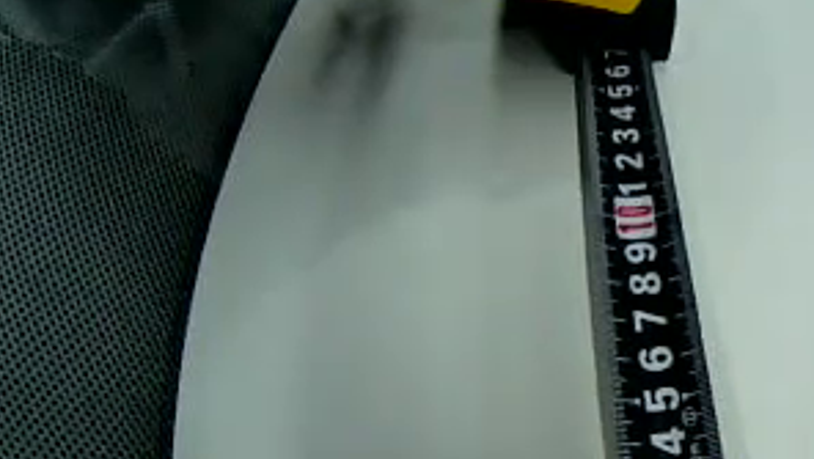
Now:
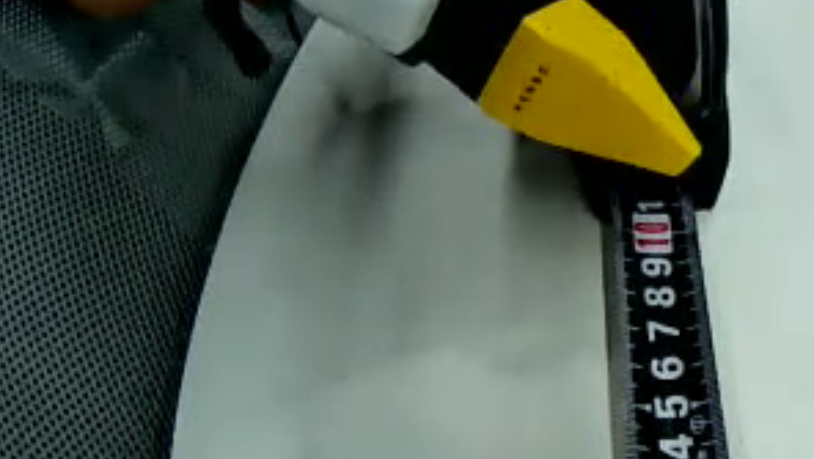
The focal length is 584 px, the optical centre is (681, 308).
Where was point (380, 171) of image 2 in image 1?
[379, 79]
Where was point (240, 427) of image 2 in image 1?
[251, 299]
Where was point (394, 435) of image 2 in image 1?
[391, 280]
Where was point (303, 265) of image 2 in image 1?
[311, 158]
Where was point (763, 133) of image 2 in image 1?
[716, 19]
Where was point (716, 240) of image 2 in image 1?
[673, 101]
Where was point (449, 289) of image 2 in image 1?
[441, 158]
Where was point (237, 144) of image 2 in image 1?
[246, 76]
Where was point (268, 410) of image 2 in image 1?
[277, 280]
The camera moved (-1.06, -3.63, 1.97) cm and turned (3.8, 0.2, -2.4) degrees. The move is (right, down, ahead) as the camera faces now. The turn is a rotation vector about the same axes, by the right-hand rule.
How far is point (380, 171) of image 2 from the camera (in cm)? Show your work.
In image 1: (379, 79)
Lens distortion: too large to triangulate
Depth by eye ≈ 18.9 cm
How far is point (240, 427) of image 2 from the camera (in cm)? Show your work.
In image 1: (251, 299)
Lens distortion: too large to triangulate
Depth by eye ≈ 14.4 cm
